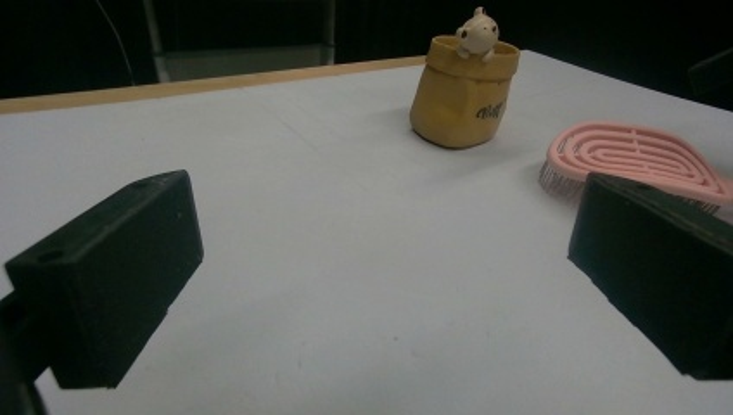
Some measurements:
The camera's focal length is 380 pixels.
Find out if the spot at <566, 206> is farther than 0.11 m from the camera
yes
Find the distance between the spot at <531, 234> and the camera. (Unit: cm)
It's about 23.6 cm away.
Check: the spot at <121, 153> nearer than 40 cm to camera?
yes
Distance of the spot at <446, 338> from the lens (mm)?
The depth is 168 mm.
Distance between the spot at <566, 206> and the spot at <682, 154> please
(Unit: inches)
Around 3.8 in, point to point.
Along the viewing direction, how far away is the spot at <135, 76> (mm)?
It's about 1419 mm away.
